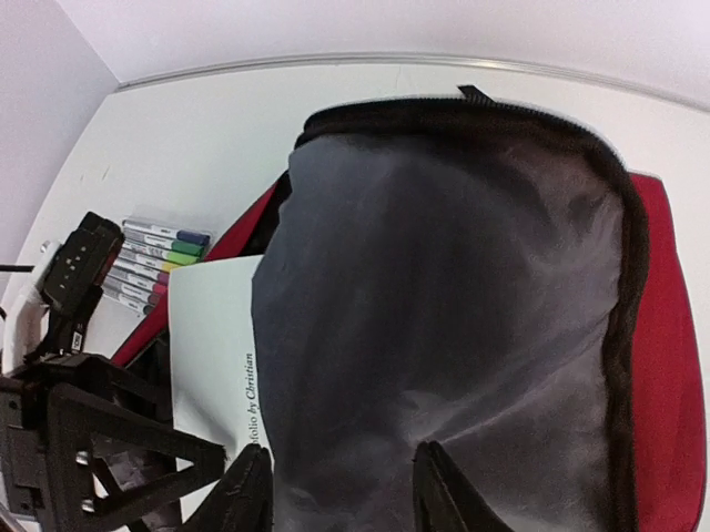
How far away from the viewer does the spot at pixel (x=579, y=63) sit in cm? Digits only. 39.1
What depth does the camera see the spot at pixel (x=422, y=483) at in cm? Digits only. 8.4
What's the z-distance of the spot at pixel (x=193, y=79) from the camera in cm? Digits only. 52.5
Given the spot at pixel (x=215, y=232) and the spot at pixel (x=18, y=234), return the one farther from the camera. spot at pixel (x=18, y=234)
Camera distance of the spot at pixel (x=162, y=196) in cm? Digits only. 42.6
